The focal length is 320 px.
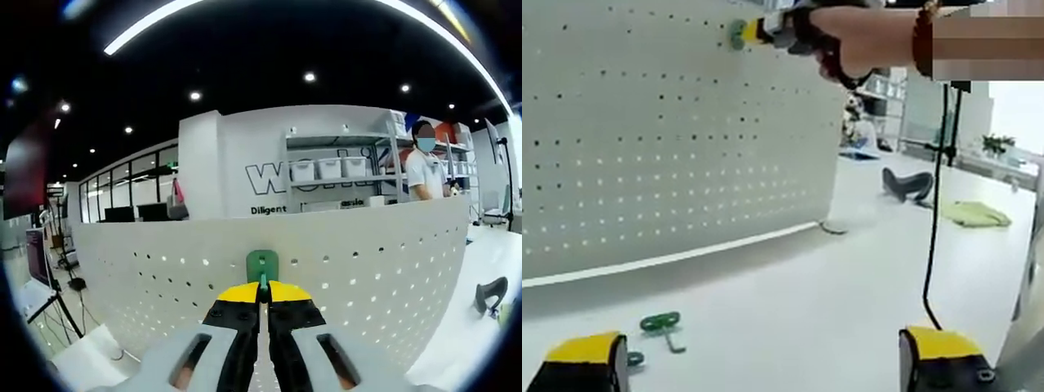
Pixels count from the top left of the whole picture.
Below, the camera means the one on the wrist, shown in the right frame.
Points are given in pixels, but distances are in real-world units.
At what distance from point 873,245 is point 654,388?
46.8 cm

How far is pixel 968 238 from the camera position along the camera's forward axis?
676 millimetres

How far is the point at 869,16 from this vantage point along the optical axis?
0.245 m

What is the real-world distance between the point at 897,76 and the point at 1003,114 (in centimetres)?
195.1

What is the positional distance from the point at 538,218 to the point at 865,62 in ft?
1.282

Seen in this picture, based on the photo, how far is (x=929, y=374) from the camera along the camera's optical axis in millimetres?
79

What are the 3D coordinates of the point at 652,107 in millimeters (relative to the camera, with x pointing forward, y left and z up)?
(360, 158, 108)

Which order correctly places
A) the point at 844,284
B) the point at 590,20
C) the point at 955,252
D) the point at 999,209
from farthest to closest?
1. the point at 999,209
2. the point at 955,252
3. the point at 844,284
4. the point at 590,20

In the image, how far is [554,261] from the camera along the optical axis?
0.322 m

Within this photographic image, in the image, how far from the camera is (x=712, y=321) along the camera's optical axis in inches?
13.14

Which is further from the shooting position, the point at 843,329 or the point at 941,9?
the point at 843,329

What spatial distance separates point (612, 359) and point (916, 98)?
5.332 meters

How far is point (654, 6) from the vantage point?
31.6 cm

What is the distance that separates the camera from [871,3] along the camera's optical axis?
27.8 centimetres

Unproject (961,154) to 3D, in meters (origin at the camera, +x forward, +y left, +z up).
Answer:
(2.933, -1.827, 0.402)

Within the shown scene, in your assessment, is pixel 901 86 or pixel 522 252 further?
pixel 901 86

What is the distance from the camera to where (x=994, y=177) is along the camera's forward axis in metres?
2.789
